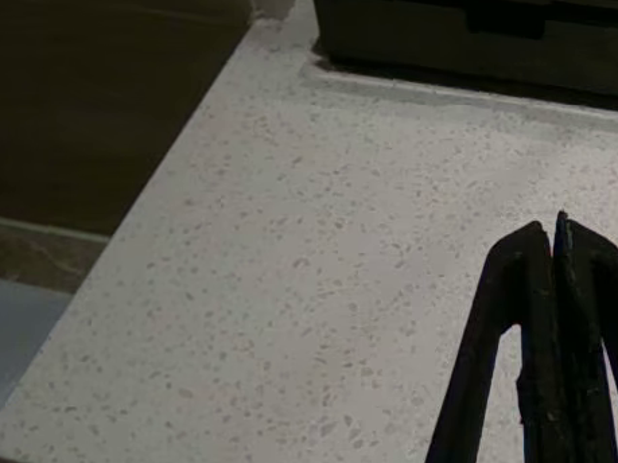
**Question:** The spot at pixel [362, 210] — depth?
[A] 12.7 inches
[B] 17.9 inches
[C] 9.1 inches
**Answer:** [B]

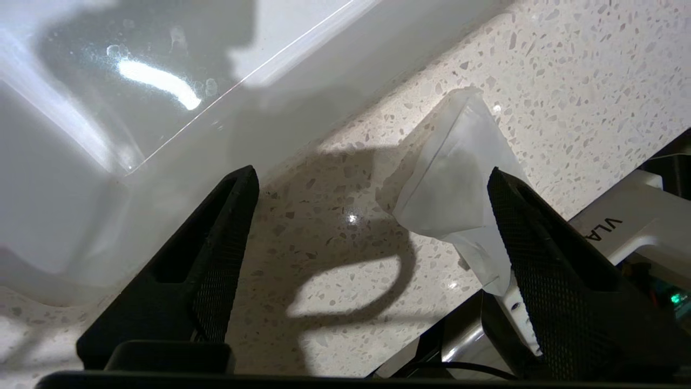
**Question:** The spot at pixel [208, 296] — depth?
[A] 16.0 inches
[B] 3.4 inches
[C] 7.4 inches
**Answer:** [B]

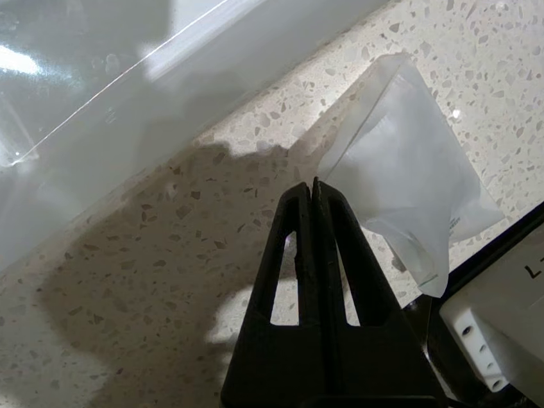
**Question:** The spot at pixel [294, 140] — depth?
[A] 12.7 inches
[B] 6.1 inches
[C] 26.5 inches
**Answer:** [B]

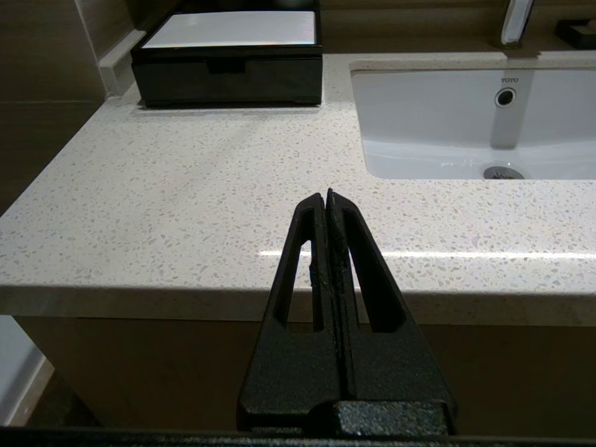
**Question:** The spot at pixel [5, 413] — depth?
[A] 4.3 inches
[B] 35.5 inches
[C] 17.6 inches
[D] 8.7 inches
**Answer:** [C]

